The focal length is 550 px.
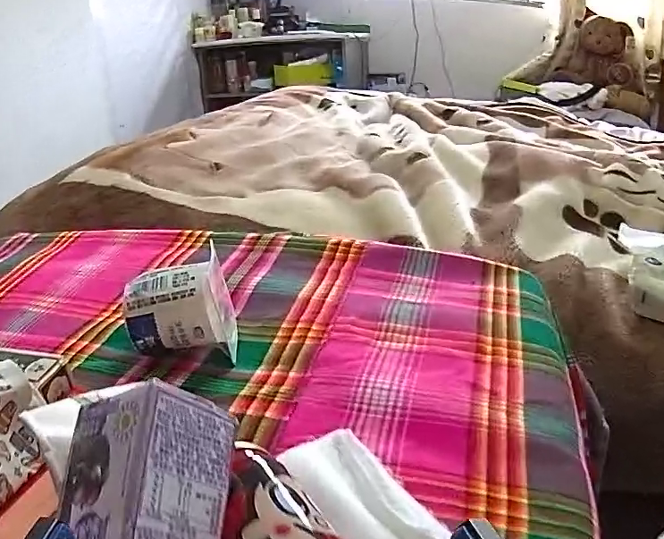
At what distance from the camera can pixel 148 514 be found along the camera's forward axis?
0.444 feet

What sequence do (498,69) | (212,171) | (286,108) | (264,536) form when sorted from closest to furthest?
(264,536), (212,171), (286,108), (498,69)

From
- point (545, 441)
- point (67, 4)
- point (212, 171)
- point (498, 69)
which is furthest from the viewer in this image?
point (498, 69)

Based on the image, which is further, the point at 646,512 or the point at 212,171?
the point at 212,171

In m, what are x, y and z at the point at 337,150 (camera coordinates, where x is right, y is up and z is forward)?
(0.014, 0.226, 1.028)

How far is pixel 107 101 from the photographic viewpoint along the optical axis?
1848mm

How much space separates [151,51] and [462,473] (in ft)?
7.31

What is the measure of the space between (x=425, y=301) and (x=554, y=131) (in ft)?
3.68

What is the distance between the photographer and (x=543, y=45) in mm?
2285

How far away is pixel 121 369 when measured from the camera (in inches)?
12.40

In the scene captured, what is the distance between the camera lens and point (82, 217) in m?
0.68

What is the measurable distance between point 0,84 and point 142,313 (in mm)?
1481

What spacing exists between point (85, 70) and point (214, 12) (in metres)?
0.98

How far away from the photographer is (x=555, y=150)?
2.803ft

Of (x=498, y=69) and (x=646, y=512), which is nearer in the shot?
(x=646, y=512)

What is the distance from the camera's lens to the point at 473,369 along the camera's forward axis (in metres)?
0.31

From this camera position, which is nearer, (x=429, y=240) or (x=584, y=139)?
(x=429, y=240)

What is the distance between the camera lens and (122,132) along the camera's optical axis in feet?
6.44

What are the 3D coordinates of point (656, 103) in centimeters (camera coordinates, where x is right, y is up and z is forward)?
(153.1, 85.5, 219.7)

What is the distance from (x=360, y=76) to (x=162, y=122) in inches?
36.97

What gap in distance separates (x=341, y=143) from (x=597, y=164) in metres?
0.50

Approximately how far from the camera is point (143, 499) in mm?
136

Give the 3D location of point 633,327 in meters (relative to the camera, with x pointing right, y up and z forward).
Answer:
(0.312, -0.044, 0.506)
